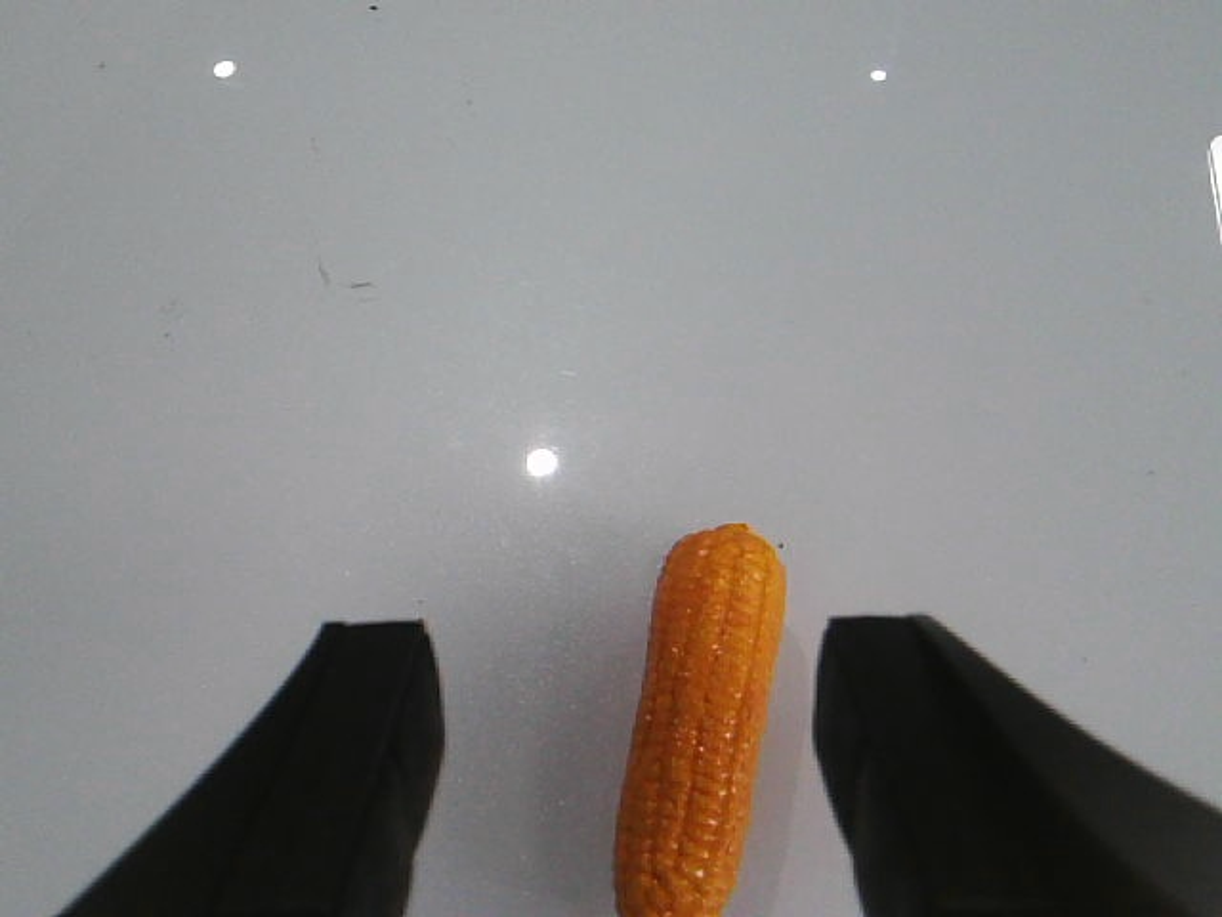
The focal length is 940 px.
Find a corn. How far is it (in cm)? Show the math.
Pixel: (718, 602)
Opposite edges: (639, 713), (761, 733)
Apparent size = sqrt((761 - 639)^2 + (733 - 713)^2) = 124 px
Actual size ≈ 3.8 cm
Depth = focal length * actual size / apparent size = 940 * 3.8 / 124 = 28.8 cm
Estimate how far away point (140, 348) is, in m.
0.444
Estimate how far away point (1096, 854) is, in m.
0.071
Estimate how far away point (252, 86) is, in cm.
54.3
